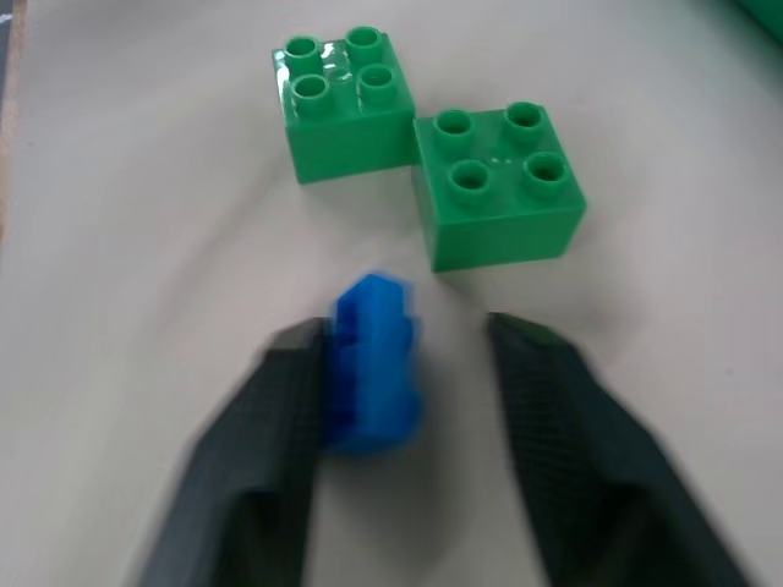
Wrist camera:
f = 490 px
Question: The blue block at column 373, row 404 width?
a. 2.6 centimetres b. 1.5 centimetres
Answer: b. 1.5 centimetres

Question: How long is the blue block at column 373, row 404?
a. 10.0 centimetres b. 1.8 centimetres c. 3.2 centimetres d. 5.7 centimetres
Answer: c. 3.2 centimetres

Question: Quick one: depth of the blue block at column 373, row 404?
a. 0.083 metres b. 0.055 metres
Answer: a. 0.083 metres

